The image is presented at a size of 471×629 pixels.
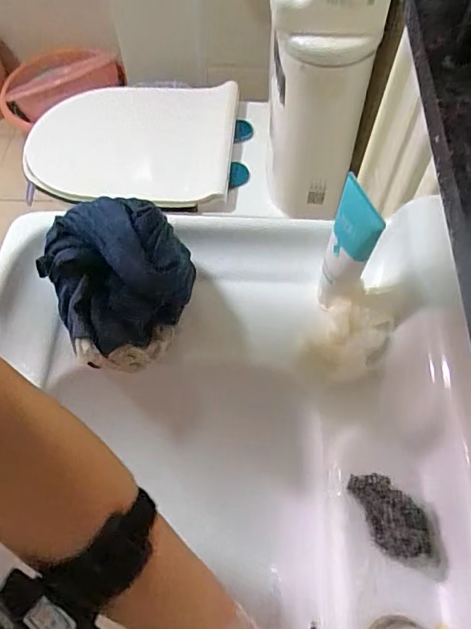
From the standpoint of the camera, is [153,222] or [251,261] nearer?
[153,222]

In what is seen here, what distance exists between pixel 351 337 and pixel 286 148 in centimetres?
55.9

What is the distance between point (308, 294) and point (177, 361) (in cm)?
16.2

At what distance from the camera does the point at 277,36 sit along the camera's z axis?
0.75m

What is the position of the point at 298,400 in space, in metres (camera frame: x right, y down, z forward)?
(0.066, 0.090, 0.522)

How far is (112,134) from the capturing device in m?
1.38

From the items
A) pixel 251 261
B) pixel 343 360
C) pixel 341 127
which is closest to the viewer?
pixel 343 360

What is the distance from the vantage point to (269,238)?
0.56 metres

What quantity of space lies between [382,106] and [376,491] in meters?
0.48

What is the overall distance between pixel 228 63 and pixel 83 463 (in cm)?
159.3

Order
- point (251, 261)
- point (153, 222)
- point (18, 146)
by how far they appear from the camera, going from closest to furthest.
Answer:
point (153, 222) → point (251, 261) → point (18, 146)

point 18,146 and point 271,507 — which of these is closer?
point 271,507

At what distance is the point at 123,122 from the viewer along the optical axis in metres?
1.34

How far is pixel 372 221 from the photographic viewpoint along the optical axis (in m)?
0.42

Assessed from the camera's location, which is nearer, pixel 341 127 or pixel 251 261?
pixel 251 261

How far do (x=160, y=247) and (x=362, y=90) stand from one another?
0.48 m

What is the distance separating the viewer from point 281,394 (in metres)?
0.53

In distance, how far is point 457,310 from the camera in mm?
451

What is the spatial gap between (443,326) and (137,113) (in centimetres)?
110.2

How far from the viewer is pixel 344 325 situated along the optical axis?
516mm

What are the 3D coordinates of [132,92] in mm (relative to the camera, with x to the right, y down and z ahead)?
(-259, -558, 1250)

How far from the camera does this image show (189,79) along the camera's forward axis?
1735 mm

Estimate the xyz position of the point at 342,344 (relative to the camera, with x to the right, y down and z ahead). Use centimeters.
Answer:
(11.1, 3.1, 51.1)
